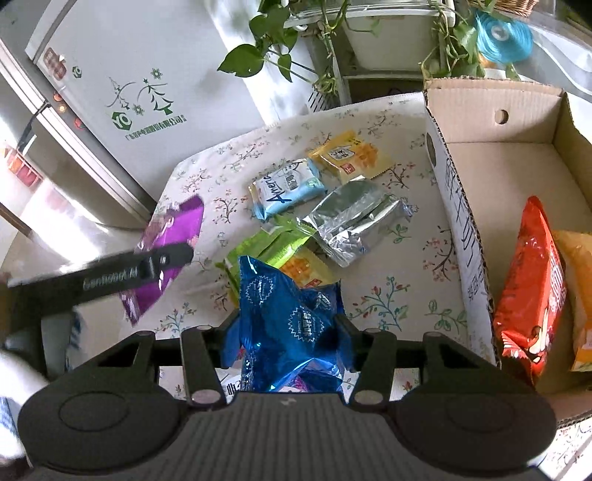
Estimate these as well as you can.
pixel <280, 374> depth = 4.4 inches.
pixel <448, 50> to pixel <442, 296> straight line = 12.8 inches.
measured depth of pixel <343, 222> = 8.7 inches.
